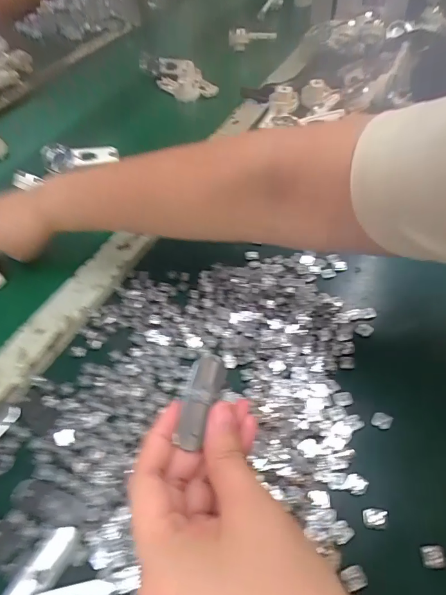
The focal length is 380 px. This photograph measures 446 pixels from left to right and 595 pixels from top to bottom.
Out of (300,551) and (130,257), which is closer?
(300,551)

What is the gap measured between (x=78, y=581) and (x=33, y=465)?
83 mm

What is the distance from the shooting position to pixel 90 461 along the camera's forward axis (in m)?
0.27

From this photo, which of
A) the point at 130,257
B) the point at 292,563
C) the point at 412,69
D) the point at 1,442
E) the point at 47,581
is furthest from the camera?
the point at 412,69

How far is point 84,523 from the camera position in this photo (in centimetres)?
24.4

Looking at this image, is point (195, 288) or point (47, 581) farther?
point (195, 288)

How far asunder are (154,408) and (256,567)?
0.551 feet

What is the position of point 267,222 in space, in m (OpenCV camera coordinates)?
(0.033, -0.056, 0.278)

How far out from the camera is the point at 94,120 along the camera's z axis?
721 mm

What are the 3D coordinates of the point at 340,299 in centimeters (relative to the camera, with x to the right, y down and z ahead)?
(10.5, 0.2, 33.6)

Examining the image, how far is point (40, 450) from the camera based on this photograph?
276mm

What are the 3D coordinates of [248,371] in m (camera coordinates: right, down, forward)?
(0.020, 0.060, 0.301)

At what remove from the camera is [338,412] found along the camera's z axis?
10.84 inches

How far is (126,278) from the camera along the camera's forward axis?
37.4 centimetres

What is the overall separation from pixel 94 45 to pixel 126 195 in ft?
2.25

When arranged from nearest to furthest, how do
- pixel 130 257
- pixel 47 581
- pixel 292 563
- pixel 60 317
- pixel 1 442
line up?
pixel 292 563
pixel 47 581
pixel 1 442
pixel 60 317
pixel 130 257

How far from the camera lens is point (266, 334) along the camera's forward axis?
319mm

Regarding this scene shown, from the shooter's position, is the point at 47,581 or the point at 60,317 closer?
the point at 47,581

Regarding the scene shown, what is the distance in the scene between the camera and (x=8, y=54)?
70.8 centimetres

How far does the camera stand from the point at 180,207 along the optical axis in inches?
11.53

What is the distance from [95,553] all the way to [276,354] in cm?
18.2

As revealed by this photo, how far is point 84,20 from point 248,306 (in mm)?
825
